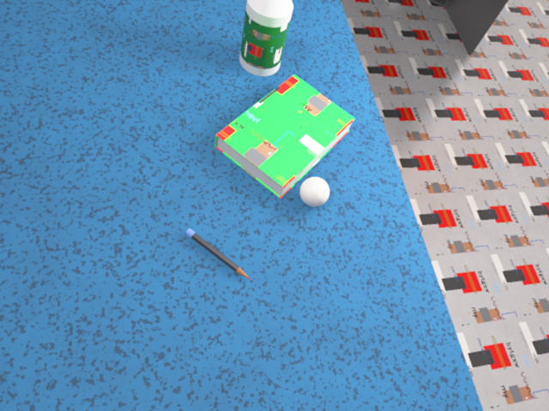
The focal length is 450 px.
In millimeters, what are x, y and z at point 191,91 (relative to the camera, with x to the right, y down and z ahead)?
(-123, -171, 685)

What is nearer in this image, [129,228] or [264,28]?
[129,228]

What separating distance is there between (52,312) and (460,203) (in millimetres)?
1383

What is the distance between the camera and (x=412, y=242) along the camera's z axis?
0.616 meters

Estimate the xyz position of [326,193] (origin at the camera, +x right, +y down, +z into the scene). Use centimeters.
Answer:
(6.9, -1.7, 59.4)

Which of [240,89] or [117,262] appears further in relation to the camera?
[240,89]

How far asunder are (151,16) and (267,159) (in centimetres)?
33.9

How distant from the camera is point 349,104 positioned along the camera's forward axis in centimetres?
72.8

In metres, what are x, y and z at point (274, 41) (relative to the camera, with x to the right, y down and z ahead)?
(0.000, -0.243, 0.669)

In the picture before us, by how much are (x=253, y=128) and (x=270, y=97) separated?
6.8 centimetres

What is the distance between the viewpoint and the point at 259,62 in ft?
2.305

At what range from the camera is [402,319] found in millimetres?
557

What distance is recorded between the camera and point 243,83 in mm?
711

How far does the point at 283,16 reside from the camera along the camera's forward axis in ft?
2.088

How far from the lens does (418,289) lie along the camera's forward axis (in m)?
0.581

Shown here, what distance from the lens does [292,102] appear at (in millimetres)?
670

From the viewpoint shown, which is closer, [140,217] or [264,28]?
[140,217]

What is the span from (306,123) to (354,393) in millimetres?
367

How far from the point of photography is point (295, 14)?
818 millimetres

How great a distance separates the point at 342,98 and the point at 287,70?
0.102m

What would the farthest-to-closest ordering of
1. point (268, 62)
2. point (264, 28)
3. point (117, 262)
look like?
point (268, 62) > point (264, 28) > point (117, 262)

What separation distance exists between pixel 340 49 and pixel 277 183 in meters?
0.334

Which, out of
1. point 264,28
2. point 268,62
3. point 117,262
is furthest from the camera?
point 268,62
